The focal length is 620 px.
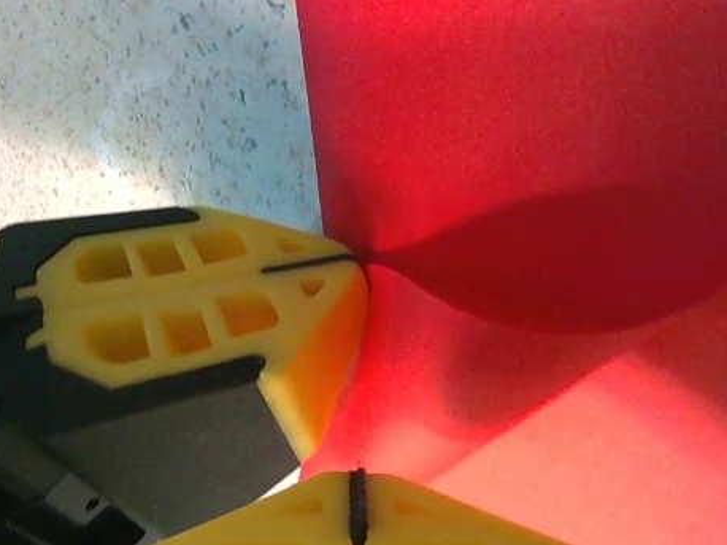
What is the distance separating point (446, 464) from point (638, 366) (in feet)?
0.184

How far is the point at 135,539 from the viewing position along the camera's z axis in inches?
4.73

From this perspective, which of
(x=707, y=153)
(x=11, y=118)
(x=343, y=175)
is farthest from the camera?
(x=11, y=118)

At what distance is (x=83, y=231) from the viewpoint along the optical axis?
0.402 ft

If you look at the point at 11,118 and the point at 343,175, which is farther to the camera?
the point at 11,118

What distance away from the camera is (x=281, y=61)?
0.457 feet

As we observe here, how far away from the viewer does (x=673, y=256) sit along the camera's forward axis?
0.090m

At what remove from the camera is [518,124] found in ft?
0.333

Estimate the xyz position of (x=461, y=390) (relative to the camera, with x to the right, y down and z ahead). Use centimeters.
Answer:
(2.0, 2.4, 12.8)

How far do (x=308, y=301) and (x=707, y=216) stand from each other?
2.69 inches

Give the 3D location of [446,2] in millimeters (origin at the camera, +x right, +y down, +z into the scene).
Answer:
(14, -45, 104)

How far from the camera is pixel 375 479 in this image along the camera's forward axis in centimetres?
8.6

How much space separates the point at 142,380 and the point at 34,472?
0.023 meters

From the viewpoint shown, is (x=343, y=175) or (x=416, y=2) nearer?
(x=416, y=2)

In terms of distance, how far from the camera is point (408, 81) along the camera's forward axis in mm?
115

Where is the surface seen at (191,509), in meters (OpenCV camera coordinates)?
(-0.032, 0.044, 0.115)

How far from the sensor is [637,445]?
0.341 feet

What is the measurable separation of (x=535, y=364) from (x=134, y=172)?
15.9cm

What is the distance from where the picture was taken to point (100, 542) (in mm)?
118

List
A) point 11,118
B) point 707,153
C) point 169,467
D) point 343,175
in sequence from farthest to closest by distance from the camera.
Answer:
point 11,118 → point 343,175 → point 169,467 → point 707,153

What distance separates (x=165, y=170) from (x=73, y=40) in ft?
0.221

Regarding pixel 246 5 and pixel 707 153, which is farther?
pixel 246 5

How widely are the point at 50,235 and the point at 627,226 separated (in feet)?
0.343
